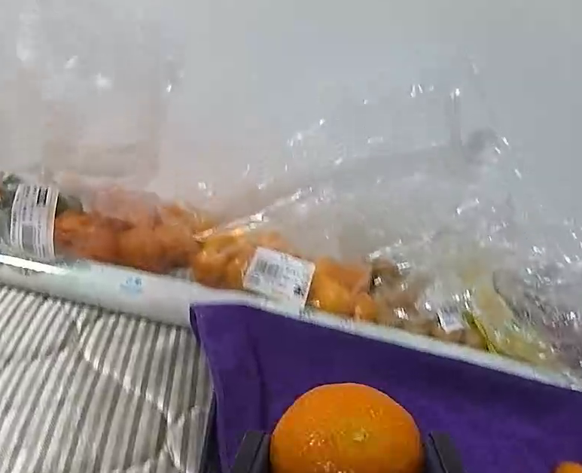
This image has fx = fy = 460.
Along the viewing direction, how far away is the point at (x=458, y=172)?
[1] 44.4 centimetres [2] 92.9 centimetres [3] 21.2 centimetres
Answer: [1] 44.4 centimetres
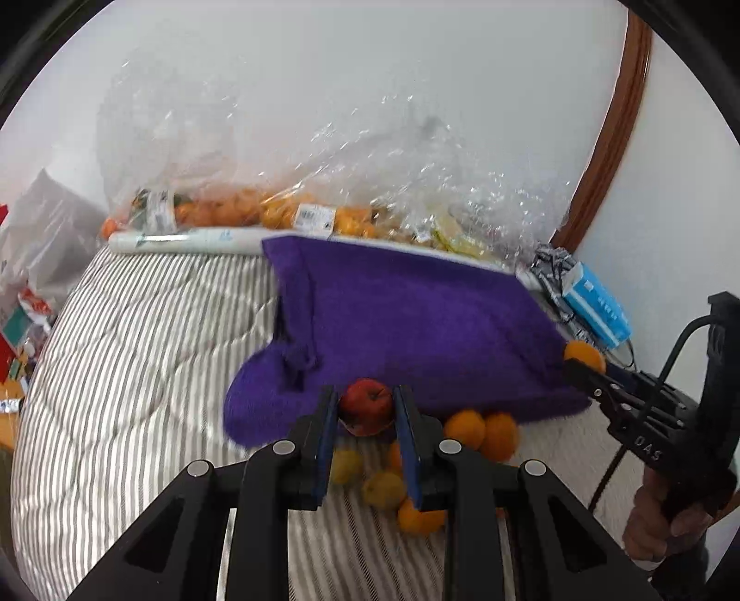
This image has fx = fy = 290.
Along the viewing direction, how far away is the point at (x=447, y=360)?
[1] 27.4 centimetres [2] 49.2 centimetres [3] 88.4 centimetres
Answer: [1] 27.4 centimetres
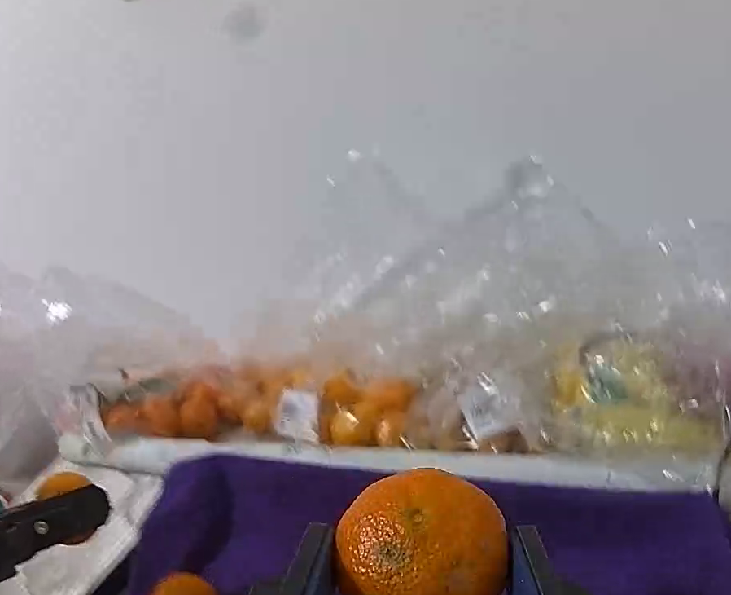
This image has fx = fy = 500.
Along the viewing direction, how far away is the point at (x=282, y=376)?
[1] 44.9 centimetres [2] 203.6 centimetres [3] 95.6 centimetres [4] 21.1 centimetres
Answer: [1] 44.9 centimetres
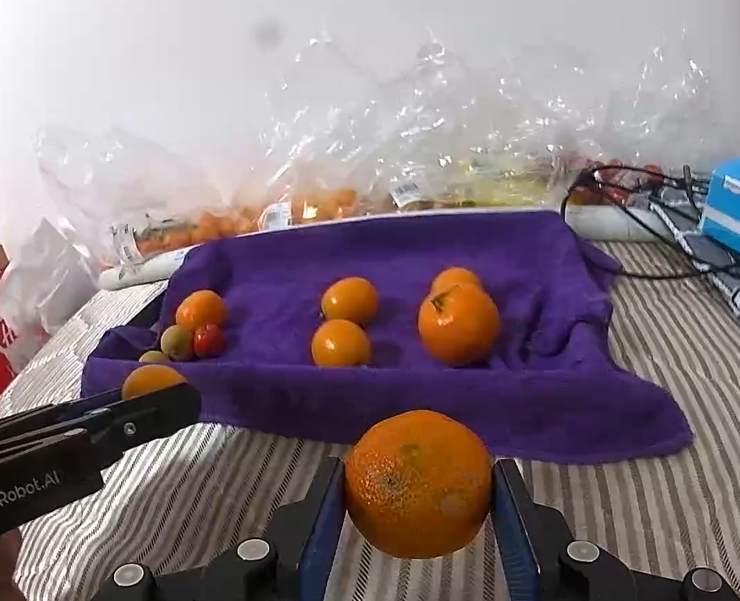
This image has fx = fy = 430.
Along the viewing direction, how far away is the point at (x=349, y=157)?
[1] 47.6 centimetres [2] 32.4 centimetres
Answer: [1] 47.6 centimetres
